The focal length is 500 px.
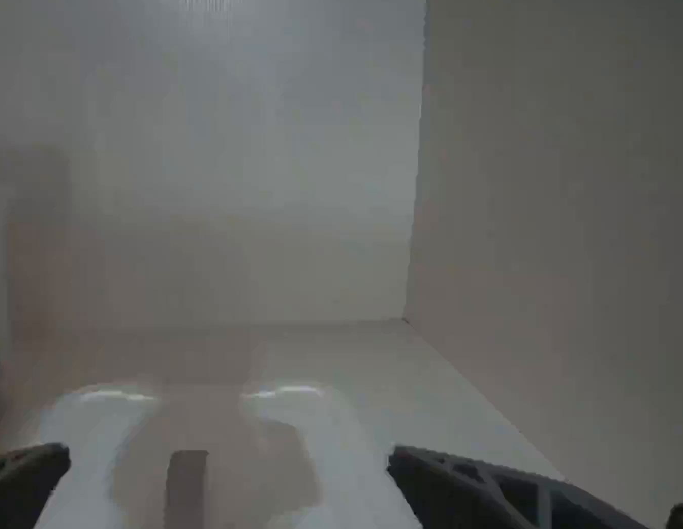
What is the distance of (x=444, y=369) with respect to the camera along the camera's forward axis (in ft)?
1.990

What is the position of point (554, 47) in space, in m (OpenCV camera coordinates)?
(0.181, -0.182, 0.432)

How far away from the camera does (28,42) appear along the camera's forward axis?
56.0 centimetres

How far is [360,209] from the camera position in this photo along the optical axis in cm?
72.5

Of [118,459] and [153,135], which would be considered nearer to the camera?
[118,459]

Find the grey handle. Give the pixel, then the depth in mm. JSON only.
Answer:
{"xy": [187, 521], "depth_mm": 275}

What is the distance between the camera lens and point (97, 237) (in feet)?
2.097

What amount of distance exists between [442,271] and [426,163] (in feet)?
0.497

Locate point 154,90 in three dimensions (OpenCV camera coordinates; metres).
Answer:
(-0.234, -0.231, 0.617)

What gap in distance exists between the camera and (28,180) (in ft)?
1.961

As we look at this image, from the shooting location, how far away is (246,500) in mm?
336

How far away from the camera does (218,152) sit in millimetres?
657

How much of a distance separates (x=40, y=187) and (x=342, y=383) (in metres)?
0.473

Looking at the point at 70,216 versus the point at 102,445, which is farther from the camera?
the point at 70,216

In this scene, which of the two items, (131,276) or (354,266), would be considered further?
(354,266)

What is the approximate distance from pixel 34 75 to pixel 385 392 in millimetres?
584

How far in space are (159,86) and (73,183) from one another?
0.173 m

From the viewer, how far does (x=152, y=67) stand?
61.0cm
